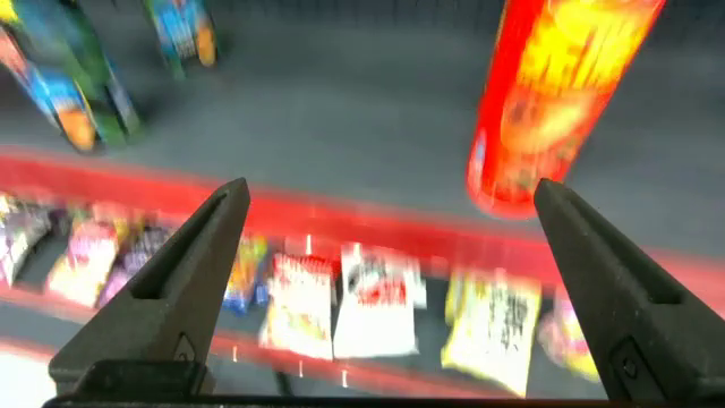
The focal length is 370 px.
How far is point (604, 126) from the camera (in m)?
0.336
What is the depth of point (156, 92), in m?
0.388
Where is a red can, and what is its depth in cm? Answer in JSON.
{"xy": [570, 40], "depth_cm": 16.4}
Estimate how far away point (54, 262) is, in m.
0.753
